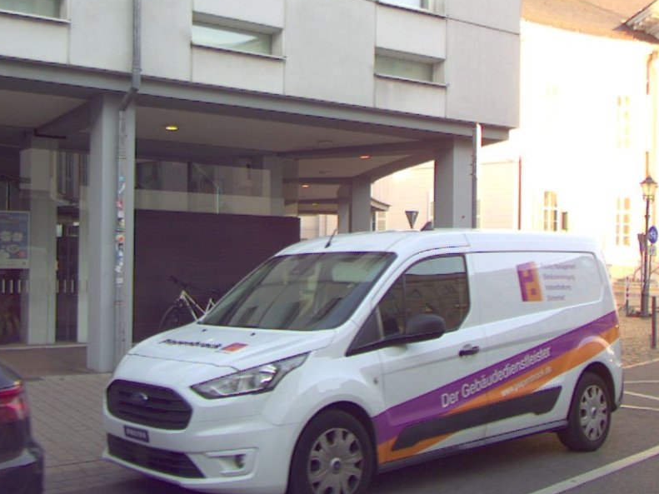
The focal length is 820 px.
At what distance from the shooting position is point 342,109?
12.5 meters

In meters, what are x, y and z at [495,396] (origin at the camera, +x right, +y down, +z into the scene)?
(1.22, 1.08, 6.39)

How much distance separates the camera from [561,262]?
726 centimetres

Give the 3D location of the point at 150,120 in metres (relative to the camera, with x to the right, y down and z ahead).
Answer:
(-2.79, -1.90, 12.54)

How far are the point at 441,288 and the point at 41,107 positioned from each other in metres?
7.53

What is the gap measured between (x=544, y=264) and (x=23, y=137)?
8887mm

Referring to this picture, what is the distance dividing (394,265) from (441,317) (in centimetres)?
59

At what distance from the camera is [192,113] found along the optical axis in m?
12.2

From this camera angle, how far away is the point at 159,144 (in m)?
14.9

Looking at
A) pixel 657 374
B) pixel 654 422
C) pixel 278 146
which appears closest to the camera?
pixel 654 422

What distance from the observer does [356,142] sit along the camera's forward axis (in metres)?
14.8

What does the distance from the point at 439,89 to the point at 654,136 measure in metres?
36.5

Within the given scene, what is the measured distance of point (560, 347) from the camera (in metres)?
6.95

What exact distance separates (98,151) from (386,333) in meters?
6.12

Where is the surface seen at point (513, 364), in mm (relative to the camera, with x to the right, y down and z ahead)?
(1368, 855, 6459)

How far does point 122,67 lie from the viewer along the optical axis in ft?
33.2

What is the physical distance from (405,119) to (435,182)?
1592 millimetres

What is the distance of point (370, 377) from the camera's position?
533 cm

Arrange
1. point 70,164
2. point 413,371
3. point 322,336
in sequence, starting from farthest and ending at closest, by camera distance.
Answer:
1. point 70,164
2. point 413,371
3. point 322,336

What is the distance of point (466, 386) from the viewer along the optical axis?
6035 millimetres

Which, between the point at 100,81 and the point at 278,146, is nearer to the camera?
the point at 100,81

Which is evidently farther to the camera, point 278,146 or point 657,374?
point 278,146

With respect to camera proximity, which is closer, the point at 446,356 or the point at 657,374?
the point at 446,356
